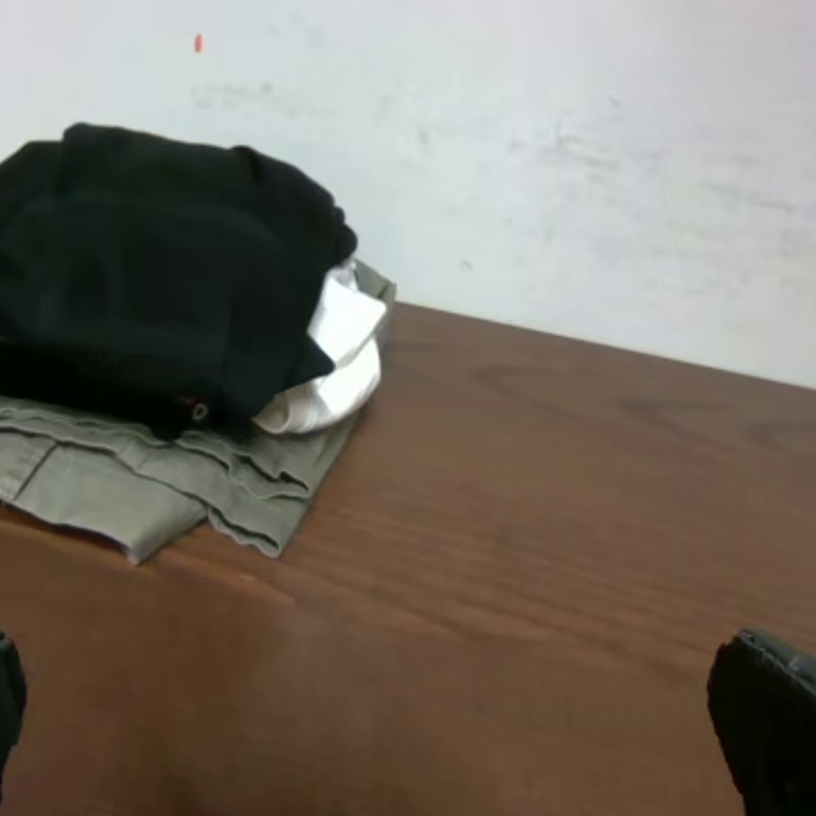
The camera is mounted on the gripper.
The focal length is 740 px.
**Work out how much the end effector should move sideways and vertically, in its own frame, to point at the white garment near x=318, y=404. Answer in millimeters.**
29 millimeters left / 91 millimeters down

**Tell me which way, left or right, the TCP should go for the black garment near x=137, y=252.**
left

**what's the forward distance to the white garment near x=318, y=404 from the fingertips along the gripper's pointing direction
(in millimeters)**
268 millimeters

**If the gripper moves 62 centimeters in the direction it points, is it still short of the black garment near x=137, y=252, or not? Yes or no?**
no

